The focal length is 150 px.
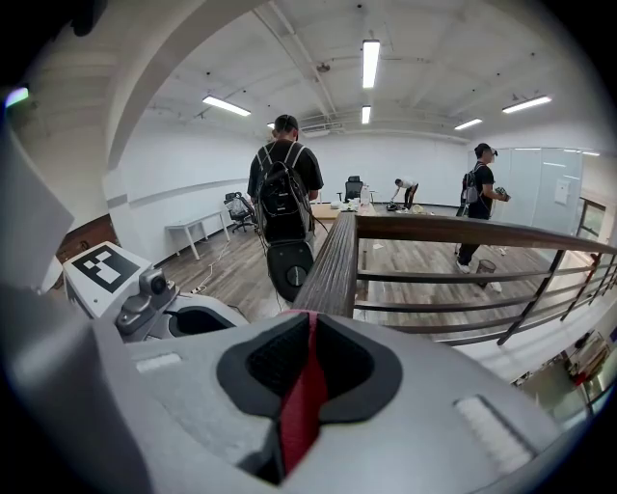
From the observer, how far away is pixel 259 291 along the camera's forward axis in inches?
60.26

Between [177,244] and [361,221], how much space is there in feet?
12.527

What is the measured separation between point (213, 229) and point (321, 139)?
4677 millimetres

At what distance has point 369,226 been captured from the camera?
0.411 m

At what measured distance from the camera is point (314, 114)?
381.2 centimetres

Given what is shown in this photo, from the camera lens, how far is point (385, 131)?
3.883 m

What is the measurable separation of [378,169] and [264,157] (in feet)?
16.177

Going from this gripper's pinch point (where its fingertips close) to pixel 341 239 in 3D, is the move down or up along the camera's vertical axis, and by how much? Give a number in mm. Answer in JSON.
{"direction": "up", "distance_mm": 61}

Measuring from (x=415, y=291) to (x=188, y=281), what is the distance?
2.898 meters

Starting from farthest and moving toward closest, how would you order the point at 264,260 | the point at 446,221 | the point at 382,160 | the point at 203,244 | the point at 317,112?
the point at 382,160 > the point at 317,112 > the point at 203,244 > the point at 264,260 > the point at 446,221

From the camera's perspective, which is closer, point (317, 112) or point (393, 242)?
point (393, 242)

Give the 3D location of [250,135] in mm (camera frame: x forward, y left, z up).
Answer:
(4116, 2120, 3711)

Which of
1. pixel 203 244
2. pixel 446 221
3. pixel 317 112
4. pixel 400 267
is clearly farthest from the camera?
pixel 317 112

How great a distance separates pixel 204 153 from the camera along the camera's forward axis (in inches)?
112.60

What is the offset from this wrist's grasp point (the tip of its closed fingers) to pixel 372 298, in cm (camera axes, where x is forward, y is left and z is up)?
(119.7, -58.7, -47.1)

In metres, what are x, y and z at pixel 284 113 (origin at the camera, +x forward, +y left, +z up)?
(3.444, 0.809, 3.864)

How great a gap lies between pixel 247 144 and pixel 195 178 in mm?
2266

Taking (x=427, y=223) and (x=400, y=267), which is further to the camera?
(x=400, y=267)

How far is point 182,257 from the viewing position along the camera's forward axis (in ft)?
8.156

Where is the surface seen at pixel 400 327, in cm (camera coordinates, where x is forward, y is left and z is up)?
(59.9, -43.3, -40.9)

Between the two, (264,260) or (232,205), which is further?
(232,205)

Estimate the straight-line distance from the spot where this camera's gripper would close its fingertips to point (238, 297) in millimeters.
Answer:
1650

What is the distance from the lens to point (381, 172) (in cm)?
450.1

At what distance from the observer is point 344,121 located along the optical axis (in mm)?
3865

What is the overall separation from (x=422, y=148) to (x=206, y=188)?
6782 mm

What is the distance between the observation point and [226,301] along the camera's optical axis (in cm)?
139.2

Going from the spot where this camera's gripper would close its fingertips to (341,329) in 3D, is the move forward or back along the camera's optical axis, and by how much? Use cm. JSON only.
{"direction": "back", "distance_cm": 2.8}
